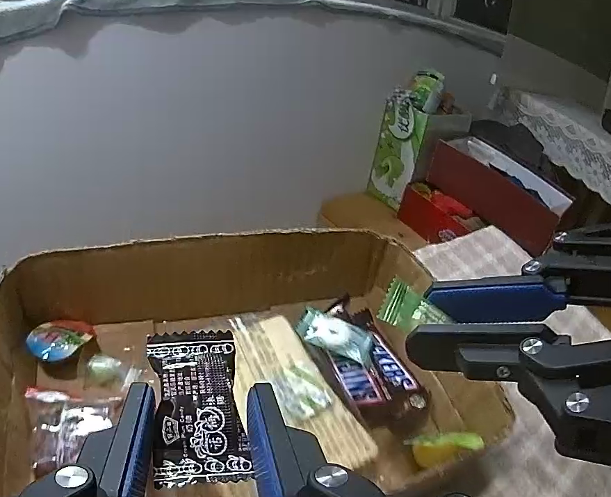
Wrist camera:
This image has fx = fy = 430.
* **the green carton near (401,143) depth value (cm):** 91
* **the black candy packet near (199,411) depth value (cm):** 11
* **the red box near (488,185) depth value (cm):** 83
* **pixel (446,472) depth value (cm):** 18
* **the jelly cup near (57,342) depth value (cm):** 21
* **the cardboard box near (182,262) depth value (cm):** 26
